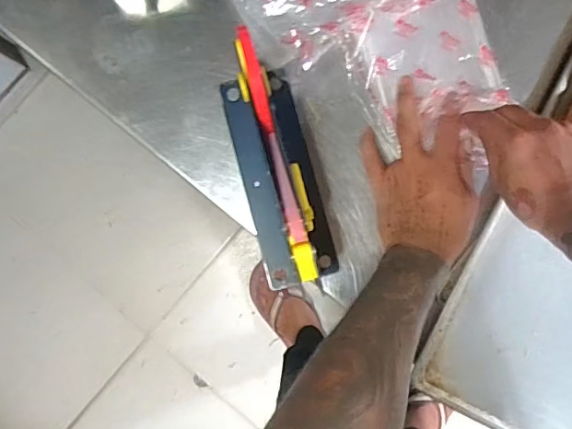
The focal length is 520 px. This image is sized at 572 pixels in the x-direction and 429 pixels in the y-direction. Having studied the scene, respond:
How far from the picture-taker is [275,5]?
1.612 ft

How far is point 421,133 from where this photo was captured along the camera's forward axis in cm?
47.7

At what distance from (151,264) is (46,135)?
357 mm

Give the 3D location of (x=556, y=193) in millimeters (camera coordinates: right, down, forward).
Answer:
(216, -17, 406)

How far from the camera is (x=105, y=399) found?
122.2cm

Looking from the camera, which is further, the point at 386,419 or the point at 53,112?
the point at 53,112

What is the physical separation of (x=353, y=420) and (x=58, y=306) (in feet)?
3.494

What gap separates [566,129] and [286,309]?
830 mm

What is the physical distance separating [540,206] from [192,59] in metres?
0.347

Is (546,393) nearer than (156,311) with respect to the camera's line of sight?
Yes

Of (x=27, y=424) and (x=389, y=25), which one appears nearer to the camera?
(x=389, y=25)

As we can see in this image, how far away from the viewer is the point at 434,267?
42.2cm

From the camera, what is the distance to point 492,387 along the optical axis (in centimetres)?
51.0

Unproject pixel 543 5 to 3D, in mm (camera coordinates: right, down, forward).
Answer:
(262, -213, 517)

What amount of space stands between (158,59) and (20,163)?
779mm

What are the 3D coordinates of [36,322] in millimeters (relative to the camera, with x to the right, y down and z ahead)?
(-571, 248, 1212)

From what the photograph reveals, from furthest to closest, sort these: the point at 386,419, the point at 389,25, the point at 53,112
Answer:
the point at 53,112 → the point at 389,25 → the point at 386,419

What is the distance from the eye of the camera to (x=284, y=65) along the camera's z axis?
497 mm

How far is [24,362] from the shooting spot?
1.234m

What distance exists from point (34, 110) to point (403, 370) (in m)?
1.039

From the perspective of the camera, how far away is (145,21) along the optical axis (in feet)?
1.661

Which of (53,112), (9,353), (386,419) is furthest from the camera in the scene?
(9,353)

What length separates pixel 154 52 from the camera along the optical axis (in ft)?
1.690
